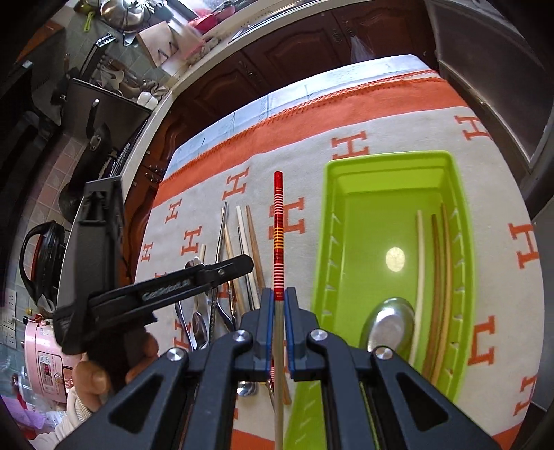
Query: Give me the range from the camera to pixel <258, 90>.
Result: around 718 mm
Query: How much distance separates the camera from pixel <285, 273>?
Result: around 219 mm
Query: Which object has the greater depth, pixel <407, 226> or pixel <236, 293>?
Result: pixel <236, 293>
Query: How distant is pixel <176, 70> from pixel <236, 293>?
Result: around 1161 mm
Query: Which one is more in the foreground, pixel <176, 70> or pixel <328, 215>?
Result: pixel <328, 215>
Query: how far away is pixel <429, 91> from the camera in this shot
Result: around 189 mm
